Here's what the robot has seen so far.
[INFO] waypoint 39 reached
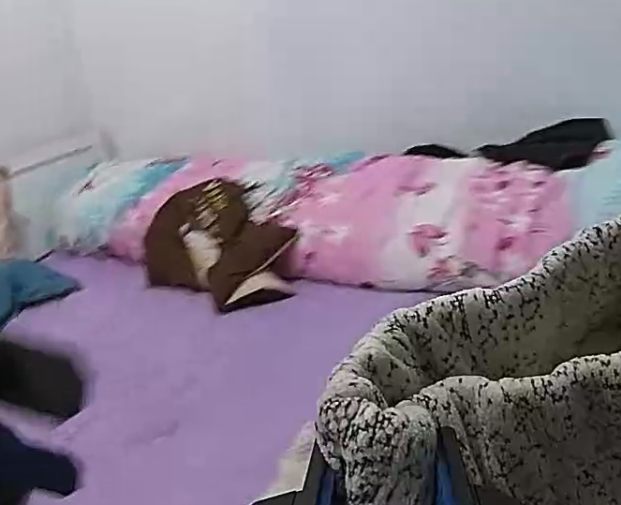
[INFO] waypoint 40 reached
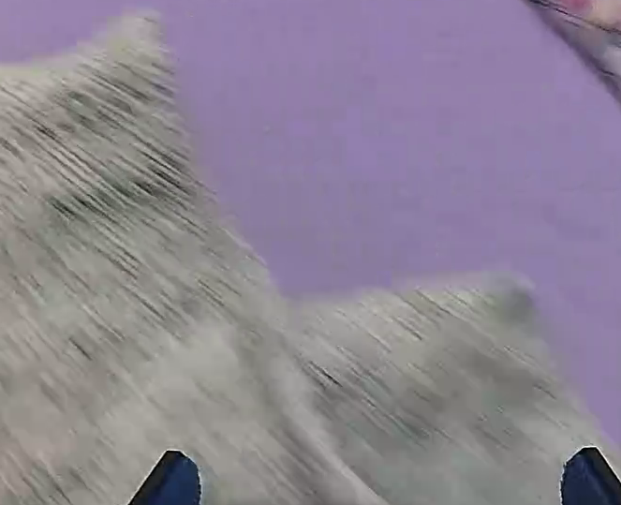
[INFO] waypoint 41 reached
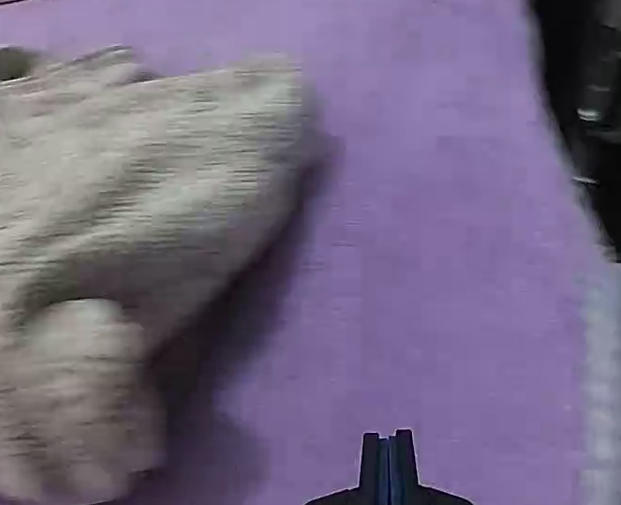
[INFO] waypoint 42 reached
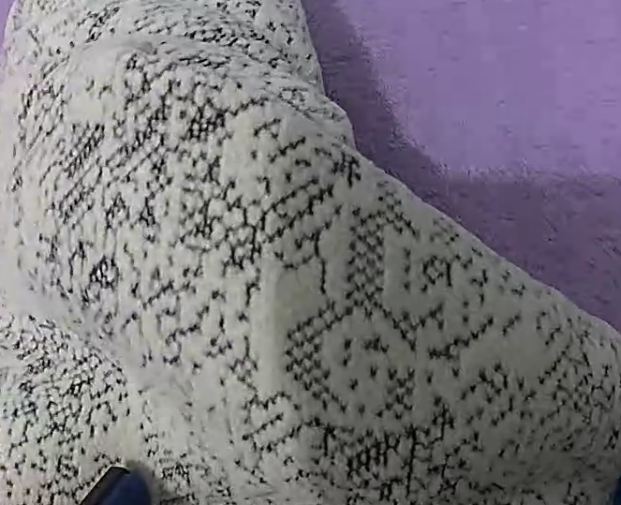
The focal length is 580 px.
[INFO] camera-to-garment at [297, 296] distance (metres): 0.08
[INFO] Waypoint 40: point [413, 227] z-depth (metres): 0.34
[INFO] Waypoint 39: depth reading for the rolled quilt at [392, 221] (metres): 1.07
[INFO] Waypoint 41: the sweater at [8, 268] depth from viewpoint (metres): 0.21
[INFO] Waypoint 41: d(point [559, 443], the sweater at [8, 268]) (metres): 0.22
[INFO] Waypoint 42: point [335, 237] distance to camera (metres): 0.08
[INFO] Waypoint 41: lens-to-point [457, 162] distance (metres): 0.33
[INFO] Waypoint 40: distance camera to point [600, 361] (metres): 0.33
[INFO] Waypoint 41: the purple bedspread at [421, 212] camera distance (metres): 0.30
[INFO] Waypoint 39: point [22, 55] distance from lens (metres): 1.76
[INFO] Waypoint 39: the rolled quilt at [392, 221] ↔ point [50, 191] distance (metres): 1.27
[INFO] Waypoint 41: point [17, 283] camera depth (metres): 0.20
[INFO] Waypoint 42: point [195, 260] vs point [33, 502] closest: point [195, 260]
